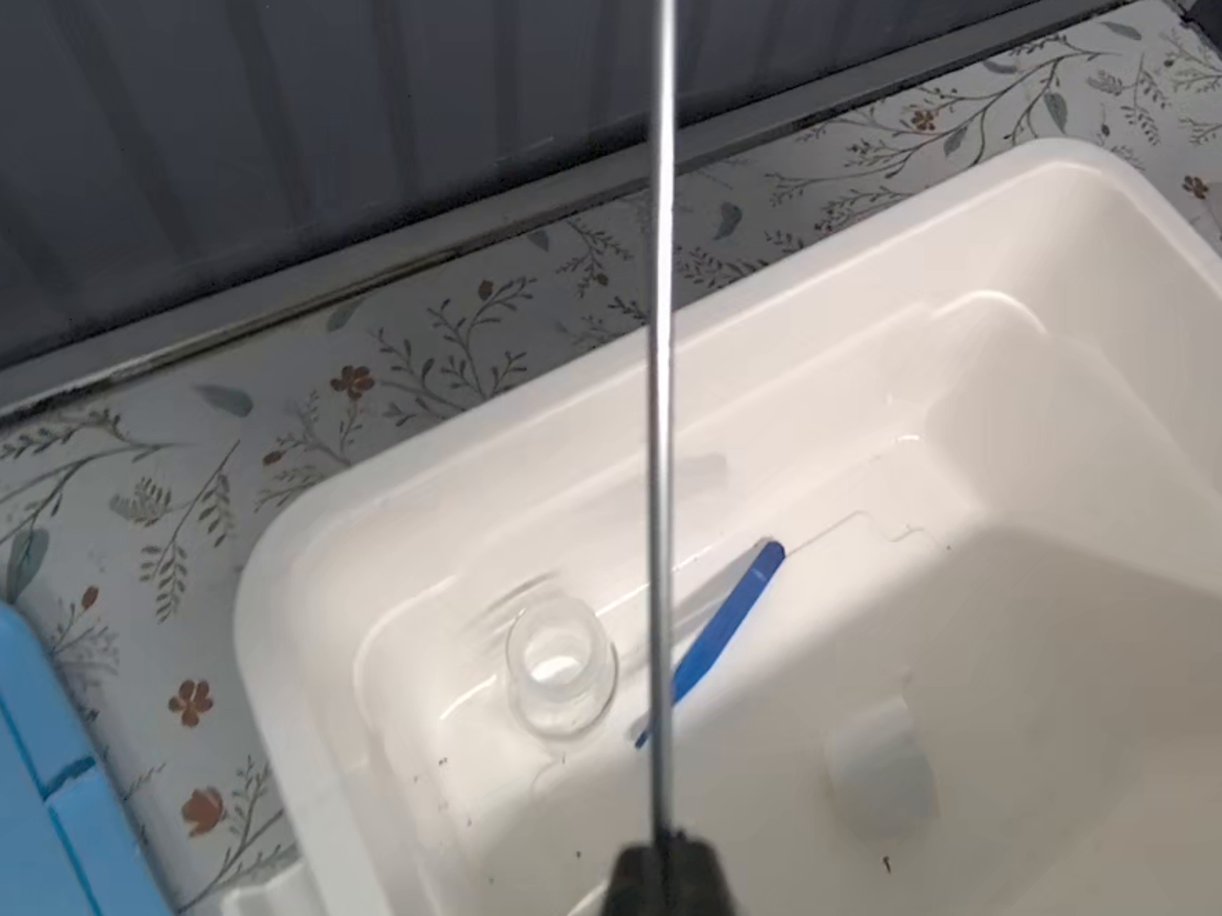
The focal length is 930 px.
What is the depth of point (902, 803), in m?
0.389
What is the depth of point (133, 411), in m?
0.426
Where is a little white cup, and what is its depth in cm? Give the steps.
Pixel: (875, 770)
Edges: (832, 795), (927, 757)
Size in the image = sqrt((927 - 832)^2 + (795 - 757)^2) = 102 px
True size: about 4.4 cm
Distance from the camera = focal length * true size / size in the image = 930 * 4.4 / 102 = 40.1 cm
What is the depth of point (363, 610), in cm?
27.5
